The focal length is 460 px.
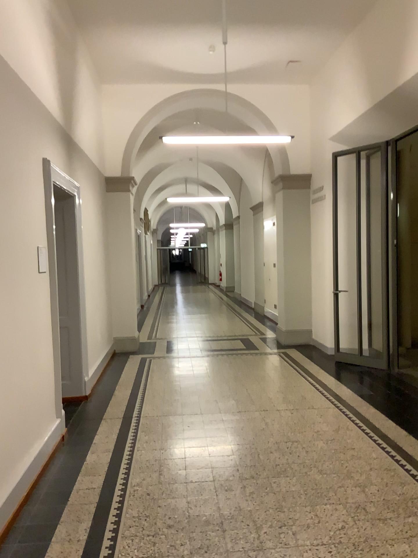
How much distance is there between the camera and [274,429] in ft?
13.8

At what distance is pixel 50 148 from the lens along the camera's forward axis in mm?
4121

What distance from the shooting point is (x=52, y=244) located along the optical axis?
154 inches

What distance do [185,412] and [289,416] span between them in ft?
3.44

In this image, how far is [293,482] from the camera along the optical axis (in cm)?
325

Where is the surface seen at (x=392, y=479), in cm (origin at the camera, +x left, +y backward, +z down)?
(-130, -325, 146)

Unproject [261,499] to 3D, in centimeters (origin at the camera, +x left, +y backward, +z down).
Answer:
(-35, -304, 149)

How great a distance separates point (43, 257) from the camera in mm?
3623

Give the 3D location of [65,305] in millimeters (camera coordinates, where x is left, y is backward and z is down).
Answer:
(1444, -4656, 326)

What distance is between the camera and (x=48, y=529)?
9.02ft

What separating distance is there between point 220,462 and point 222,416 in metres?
0.98

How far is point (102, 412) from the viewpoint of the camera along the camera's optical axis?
4766mm

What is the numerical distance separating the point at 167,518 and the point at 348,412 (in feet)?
7.78

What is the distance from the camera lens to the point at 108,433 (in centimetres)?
418

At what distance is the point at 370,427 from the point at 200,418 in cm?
158

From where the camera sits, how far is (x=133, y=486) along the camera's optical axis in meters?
3.24
